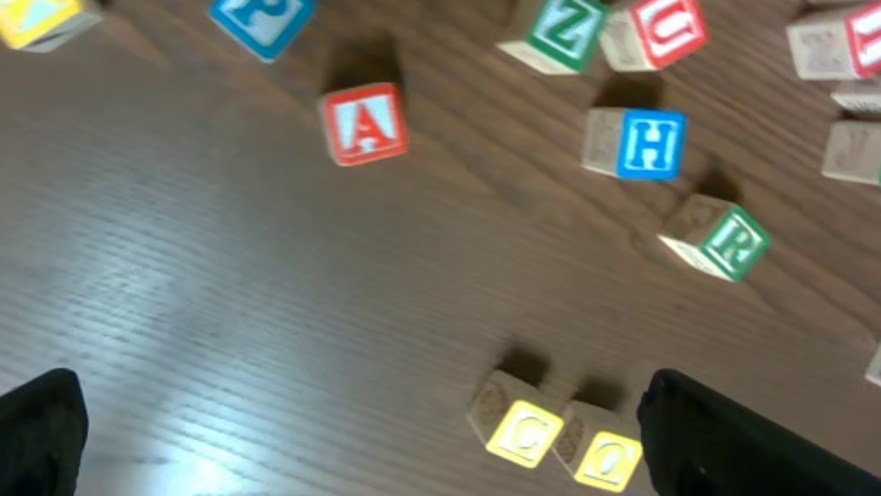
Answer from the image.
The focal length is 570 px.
Prompt: A person stands across from the camera looking straight at it. To that person, is the blue block at [652, 148] on the right or left side of the wooden cube at [519, 428]?
Response: left

Prompt: Sliding the blue-faced cube at [261, 9] toward the wooden cube at [519, 428]? Push it right or left, as the camera sees it?
Response: right

Prompt: In a left-right flipped copy of this picture, which side would the blue block at [652, 148] be on relative to the blue-faced cube at [261, 9], right or left?
Response: left

